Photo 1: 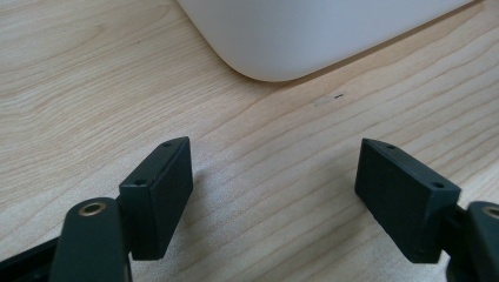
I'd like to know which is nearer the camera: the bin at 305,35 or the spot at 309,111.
The bin at 305,35

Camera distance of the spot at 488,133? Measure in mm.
119 mm

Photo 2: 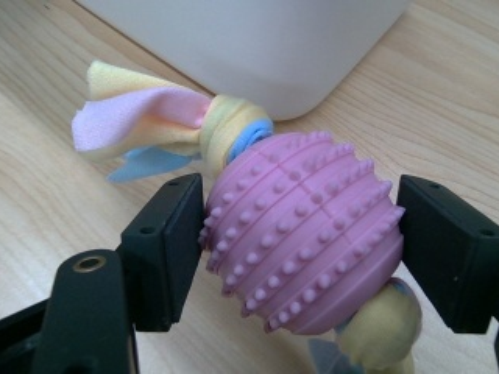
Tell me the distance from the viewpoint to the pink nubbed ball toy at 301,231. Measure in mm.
79 mm

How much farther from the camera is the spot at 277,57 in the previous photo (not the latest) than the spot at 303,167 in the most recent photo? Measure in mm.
28 mm

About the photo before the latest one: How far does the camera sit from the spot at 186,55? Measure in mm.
143 mm

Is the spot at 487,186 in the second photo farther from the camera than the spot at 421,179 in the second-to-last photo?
Yes

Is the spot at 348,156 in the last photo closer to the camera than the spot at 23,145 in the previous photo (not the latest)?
Yes

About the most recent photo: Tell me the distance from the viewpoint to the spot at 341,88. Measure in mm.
210 mm

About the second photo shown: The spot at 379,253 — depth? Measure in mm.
81 mm

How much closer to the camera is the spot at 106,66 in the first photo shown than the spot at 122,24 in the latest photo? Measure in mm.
71 mm

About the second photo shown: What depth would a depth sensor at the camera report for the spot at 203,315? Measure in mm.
156 mm

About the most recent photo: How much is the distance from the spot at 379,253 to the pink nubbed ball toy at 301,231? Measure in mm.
21 mm

